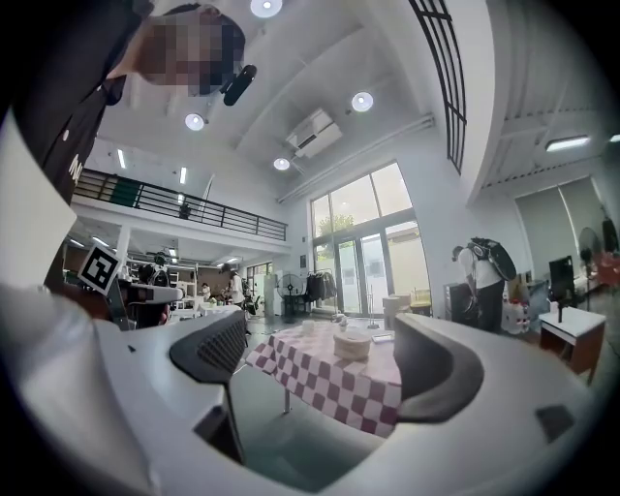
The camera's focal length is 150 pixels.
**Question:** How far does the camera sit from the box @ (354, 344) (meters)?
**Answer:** 0.597 meters, roughly.

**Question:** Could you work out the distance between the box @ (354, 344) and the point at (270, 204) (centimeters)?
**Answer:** I'd say 625.5 centimeters.

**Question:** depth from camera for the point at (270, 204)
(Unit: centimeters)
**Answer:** Around 610.1 centimeters.

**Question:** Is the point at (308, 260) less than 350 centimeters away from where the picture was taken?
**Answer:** No

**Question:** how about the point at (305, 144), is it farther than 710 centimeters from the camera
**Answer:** No

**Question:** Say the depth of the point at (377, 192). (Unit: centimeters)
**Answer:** That's 401.5 centimeters.

